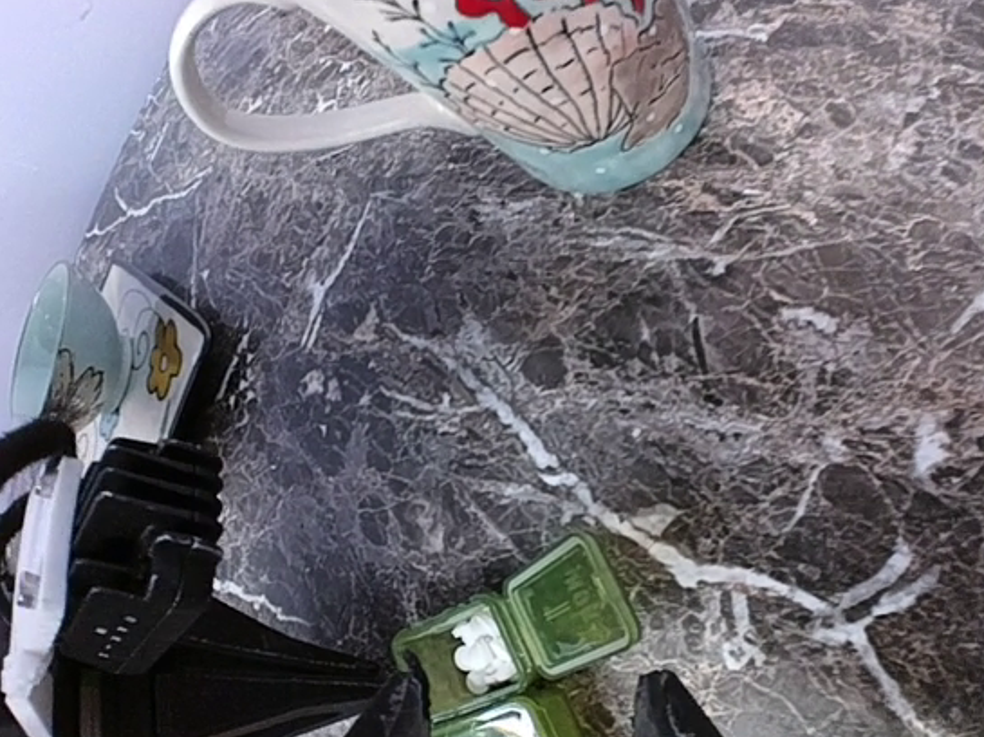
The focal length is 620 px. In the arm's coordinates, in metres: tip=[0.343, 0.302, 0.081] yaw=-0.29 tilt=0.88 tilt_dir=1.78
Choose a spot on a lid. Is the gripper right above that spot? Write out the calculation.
Lid: at (575, 618)
Spot straight below the gripper: (664, 647)
Error right in the picture ≈ -0.014 m
Error up in the picture ≈ 0.009 m
Picture right, in the arm's axes = (cos(yaw), sin(yaw)) = (cos(-0.29), sin(-0.29)) = (0.958, -0.286)
Picture up, in the arm's axes = (-sin(yaw), cos(yaw)) = (0.286, 0.958)
Move = error right × picture right + error up × picture up = -0.014 × (0.958, -0.286) + 0.009 × (0.286, 0.958) = (-0.011, 0.013) m
Target = tip + move = (0.343, 0.302) + (-0.011, 0.013) = (0.332, 0.315) m
Distance to move = √((-0.011)² + 0.013²) = 0.017 m
Lined up (within 0.02 m)? 0.017 < 0.02, so yes
